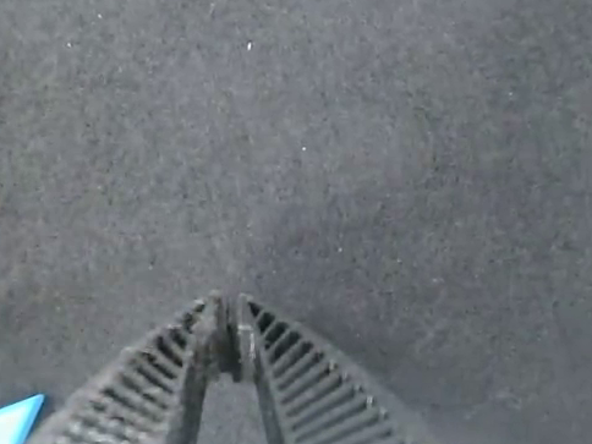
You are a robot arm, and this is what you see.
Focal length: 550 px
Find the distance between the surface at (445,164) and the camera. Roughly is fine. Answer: 148 mm
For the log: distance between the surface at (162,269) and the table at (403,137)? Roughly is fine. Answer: 73 mm
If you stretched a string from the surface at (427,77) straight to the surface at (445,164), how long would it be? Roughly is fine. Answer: 24 mm
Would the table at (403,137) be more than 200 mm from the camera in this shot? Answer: Nope
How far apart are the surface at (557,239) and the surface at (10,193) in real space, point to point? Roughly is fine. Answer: 146 mm
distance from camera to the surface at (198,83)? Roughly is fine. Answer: 151 mm
